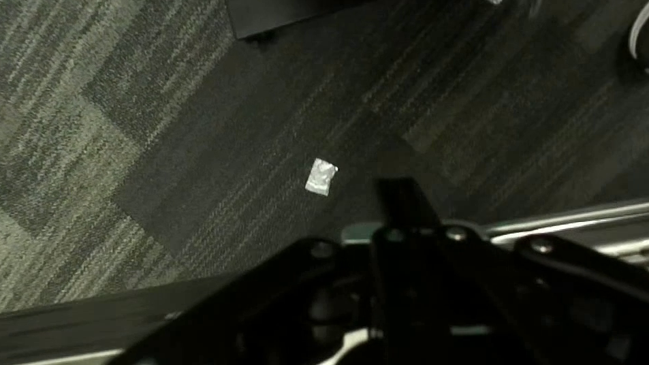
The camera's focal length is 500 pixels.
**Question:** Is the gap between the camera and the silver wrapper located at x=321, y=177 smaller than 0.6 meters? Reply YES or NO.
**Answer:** NO.

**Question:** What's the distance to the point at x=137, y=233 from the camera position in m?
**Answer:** 1.108 meters, roughly.

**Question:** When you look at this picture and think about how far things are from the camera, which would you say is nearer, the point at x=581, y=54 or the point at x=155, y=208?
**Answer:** That's the point at x=581, y=54.

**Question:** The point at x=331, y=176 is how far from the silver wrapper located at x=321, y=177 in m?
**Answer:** roughly 0.021 meters

